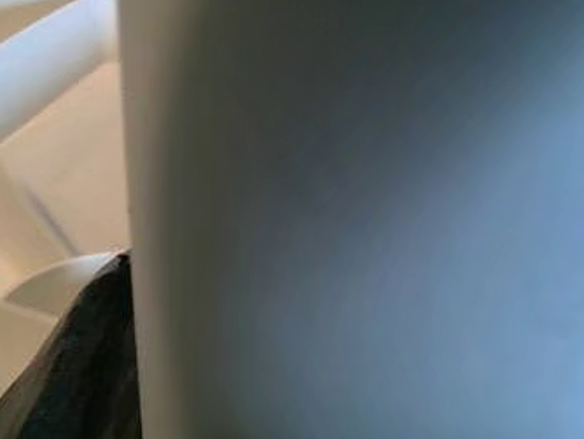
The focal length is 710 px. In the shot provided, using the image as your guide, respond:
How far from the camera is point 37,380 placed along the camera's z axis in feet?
0.21

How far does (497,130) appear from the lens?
0.05 meters

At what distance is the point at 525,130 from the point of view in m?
0.04

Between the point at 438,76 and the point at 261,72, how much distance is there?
11mm

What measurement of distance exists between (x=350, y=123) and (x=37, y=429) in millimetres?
37

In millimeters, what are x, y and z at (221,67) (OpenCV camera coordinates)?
(-5, -10, 47)

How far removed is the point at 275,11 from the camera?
4.4 centimetres

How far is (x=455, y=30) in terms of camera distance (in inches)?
1.70

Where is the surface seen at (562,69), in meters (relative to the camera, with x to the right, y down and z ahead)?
(0.017, -0.009, 0.044)

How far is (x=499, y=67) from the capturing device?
4.4 centimetres

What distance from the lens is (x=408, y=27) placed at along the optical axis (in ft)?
0.14

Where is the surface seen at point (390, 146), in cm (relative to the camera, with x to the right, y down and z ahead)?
(0.6, -0.5, 4.7)

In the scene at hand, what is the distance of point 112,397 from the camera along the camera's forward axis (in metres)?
0.06

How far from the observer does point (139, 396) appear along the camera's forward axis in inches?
2.42

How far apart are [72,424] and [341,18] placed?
0.04m
